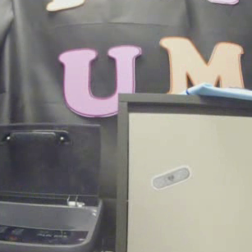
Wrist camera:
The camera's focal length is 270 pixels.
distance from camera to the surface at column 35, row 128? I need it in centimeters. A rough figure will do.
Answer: Roughly 68 cm from the viewpoint.
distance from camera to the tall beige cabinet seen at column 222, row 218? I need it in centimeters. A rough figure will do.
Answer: Roughly 36 cm from the viewpoint.
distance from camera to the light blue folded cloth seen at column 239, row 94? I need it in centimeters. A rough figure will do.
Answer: Roughly 37 cm from the viewpoint.
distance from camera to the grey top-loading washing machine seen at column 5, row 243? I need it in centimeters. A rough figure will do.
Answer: Roughly 33 cm from the viewpoint.
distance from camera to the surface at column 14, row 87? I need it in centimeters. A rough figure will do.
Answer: Roughly 92 cm from the viewpoint.
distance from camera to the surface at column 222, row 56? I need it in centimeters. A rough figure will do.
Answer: Roughly 96 cm from the viewpoint.
